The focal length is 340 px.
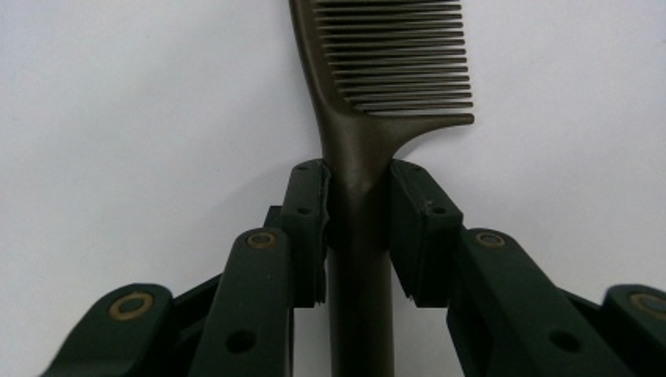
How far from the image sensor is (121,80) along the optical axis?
0.11 m

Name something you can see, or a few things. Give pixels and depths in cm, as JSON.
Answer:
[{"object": "dark comb", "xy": [369, 118], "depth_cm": 9.0}]

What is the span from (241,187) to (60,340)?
79mm

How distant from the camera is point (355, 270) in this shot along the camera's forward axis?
0.09 m

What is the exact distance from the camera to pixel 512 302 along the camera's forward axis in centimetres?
5.3

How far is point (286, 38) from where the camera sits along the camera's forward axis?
10.4 centimetres

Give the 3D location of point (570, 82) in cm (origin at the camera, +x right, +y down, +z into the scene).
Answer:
(7.2, -3.2, 10.1)

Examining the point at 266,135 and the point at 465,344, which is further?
the point at 266,135

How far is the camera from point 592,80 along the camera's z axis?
0.10 m

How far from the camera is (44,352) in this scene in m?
0.11

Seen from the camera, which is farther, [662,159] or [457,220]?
[662,159]

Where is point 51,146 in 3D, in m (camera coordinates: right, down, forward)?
(-0.090, -0.013, 0.108)

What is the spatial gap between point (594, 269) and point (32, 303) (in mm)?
179

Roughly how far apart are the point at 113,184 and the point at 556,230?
0.14 meters

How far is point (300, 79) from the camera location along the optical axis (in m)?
0.10

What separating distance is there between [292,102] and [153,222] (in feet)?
0.19

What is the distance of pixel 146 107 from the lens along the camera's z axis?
10.6 centimetres

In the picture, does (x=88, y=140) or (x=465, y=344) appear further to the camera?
(x=88, y=140)
